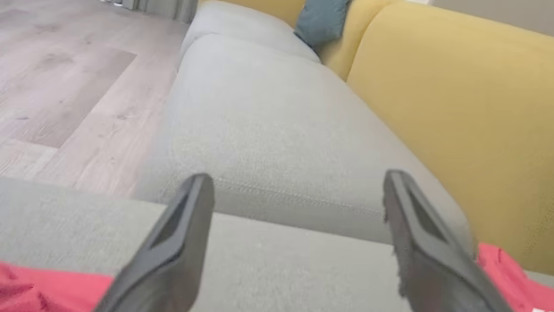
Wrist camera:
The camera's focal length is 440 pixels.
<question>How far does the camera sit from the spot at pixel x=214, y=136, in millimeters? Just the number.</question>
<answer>713</answer>
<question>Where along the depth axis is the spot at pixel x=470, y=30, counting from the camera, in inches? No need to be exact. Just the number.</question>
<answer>40</answer>
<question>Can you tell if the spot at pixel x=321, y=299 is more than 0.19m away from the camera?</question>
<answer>Yep.</answer>
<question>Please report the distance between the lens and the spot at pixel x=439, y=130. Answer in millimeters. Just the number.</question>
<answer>994</answer>
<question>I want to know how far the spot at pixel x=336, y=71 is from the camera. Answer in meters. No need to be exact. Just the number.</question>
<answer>1.80</answer>
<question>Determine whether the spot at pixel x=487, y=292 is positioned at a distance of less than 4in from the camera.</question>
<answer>Yep.</answer>
